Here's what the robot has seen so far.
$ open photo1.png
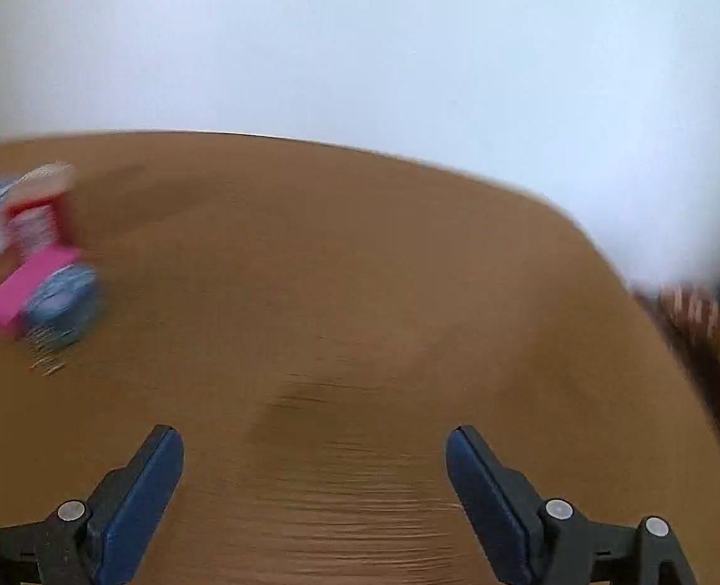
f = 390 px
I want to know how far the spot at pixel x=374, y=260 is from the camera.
From the lens, the spot at pixel x=374, y=260 is about 10.2 inches away.
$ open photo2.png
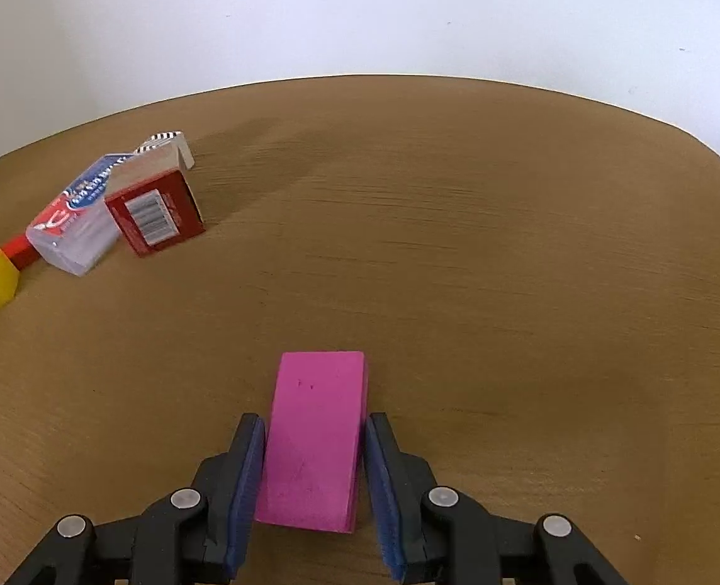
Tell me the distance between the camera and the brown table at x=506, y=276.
The camera is separated from the brown table at x=506, y=276 by 6.8 inches.
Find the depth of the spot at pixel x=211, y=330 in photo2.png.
The image puts the spot at pixel x=211, y=330 in photo2.png at a depth of 6.5 inches.
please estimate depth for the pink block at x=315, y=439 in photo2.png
As far as I can tell, the pink block at x=315, y=439 in photo2.png is 4.1 inches from the camera.
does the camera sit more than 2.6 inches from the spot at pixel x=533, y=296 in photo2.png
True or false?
True.
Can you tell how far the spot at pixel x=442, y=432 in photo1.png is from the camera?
The spot at pixel x=442, y=432 in photo1.png is at a depth of 6.4 inches.
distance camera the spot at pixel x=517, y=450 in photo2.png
The image puts the spot at pixel x=517, y=450 in photo2.png at a depth of 4.8 inches.
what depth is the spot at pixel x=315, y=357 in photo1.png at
The depth of the spot at pixel x=315, y=357 in photo1.png is 7.2 inches.
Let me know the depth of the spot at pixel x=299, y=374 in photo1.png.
From where the picture was taken, the spot at pixel x=299, y=374 in photo1.png is about 6.8 inches away.
